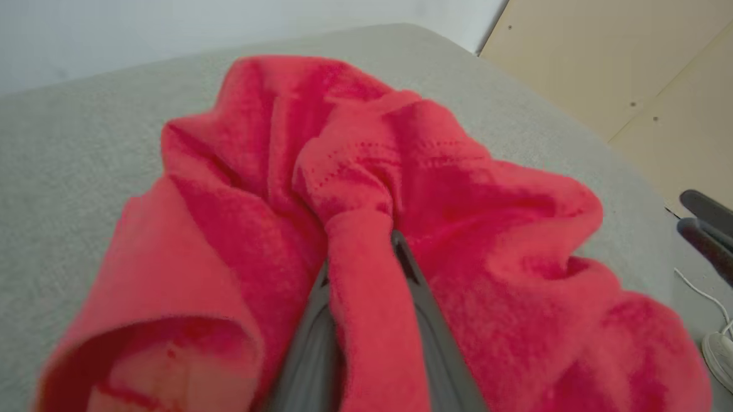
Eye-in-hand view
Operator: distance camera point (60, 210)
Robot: 15.9 cm
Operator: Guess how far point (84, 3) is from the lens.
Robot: 30.2 cm
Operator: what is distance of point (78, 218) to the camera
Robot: 15.8 cm
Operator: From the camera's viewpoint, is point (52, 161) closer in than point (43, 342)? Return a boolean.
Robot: false
